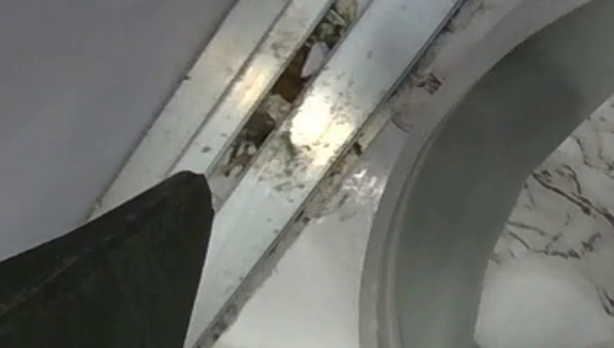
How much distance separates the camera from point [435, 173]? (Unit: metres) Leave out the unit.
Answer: 0.170
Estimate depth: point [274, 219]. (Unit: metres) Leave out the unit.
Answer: 0.234
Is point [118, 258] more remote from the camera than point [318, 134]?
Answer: nope
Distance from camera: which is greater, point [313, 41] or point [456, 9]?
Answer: point [313, 41]
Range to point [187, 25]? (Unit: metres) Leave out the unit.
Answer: 0.219
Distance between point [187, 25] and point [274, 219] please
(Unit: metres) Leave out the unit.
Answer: 0.061
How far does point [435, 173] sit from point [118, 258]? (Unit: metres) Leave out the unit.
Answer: 0.078
